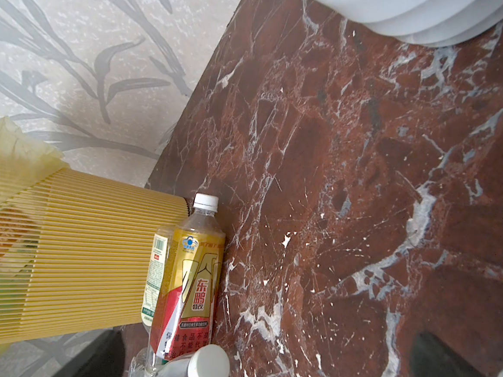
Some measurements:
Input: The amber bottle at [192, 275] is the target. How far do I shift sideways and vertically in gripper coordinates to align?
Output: It's 7.9 cm left and 16.2 cm down in the gripper's frame.
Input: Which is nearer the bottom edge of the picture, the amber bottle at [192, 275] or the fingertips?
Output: The fingertips are closer to the bottom edge than the amber bottle at [192, 275].
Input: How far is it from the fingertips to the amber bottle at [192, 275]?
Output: About 26.7 cm straight-line.
